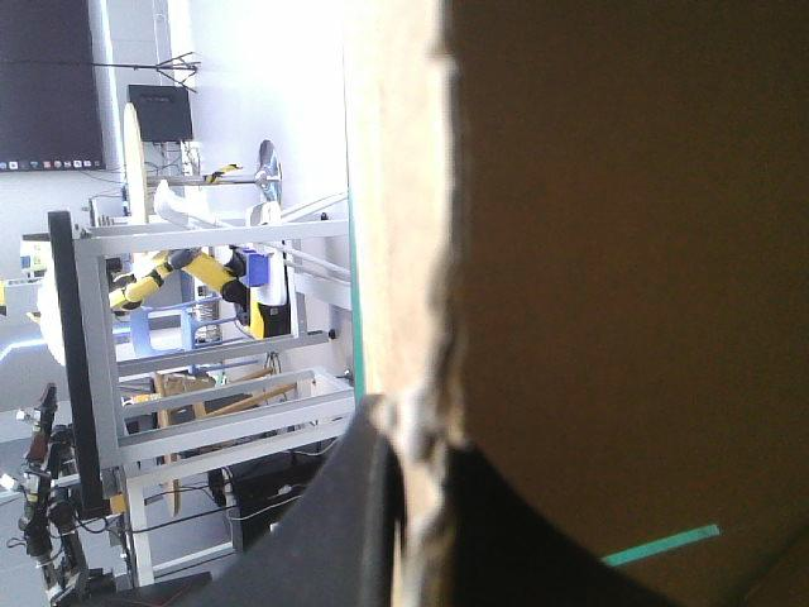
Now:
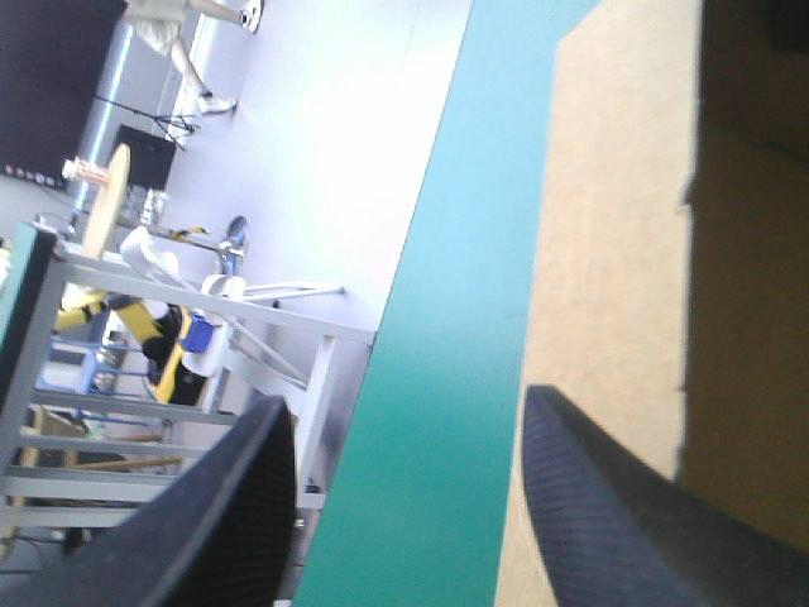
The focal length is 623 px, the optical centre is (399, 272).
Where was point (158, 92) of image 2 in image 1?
[151, 40]
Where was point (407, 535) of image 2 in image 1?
hidden
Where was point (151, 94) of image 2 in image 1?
[144, 43]
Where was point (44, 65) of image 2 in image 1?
[35, 49]
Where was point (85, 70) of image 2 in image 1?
[74, 41]
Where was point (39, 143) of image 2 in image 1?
[61, 129]
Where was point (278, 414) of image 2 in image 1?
on the gripper
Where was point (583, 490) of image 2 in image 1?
on the gripper
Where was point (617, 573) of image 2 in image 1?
on the gripper
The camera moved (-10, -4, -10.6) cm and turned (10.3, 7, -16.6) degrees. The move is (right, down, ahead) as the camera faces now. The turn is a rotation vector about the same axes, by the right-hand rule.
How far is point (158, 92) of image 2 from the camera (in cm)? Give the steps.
In image 1: (151, 40)
Lens distortion: small
Corrected for the turn = (151, 40) rotated by (-10.3, -7, 16.6) degrees = (139, 81)
Disparity in x = 139 - 158 = -19 px
Pixels from centre = 139 - 399 = -260 px
Depth = (focal length * move right - pixels from centre * move ahead) / disparity = (623 * (-10) - (-260) * (-10.6)) / (-19) = (-6230 - 2756) / (-19) = -8986 / (-19) = 472.9 cm
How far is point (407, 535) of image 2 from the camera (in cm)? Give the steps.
In image 1: hidden, so can't triangulate
Depth by eye ~ 57.1 cm
